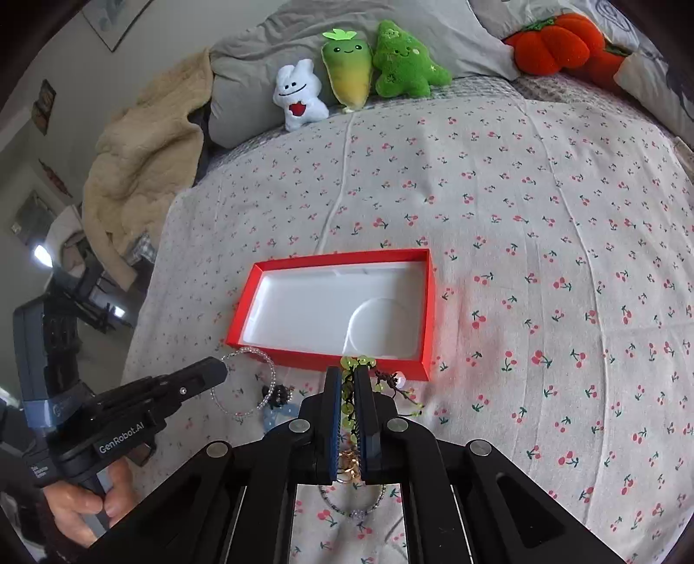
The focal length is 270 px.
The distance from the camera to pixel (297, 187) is 39.0 cm.
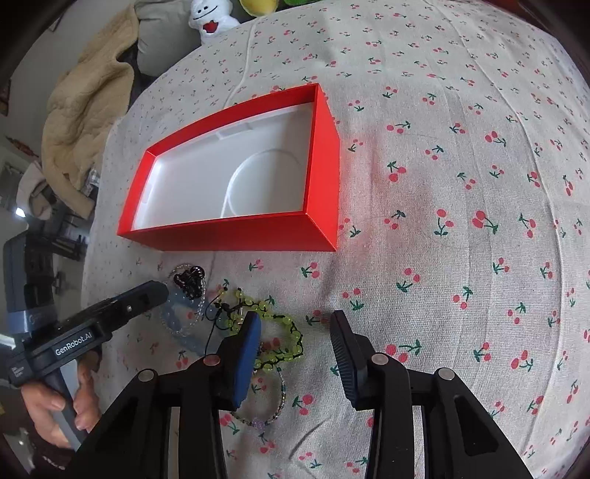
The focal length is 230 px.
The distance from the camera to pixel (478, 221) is 10.0 cm.
